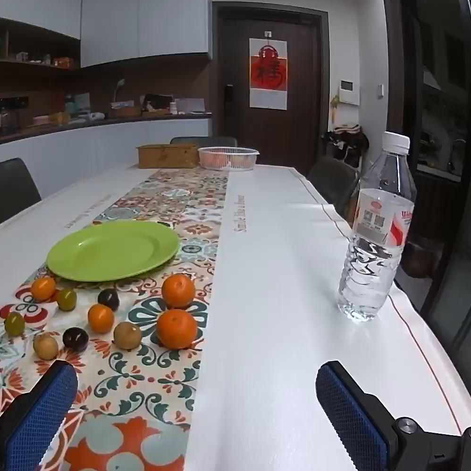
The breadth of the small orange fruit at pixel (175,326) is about 3.9 cm.
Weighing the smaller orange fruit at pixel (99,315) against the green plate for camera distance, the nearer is the smaller orange fruit.
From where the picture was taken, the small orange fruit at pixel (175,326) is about 27.4 cm away.
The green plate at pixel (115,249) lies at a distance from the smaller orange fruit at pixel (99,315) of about 20.1 cm.
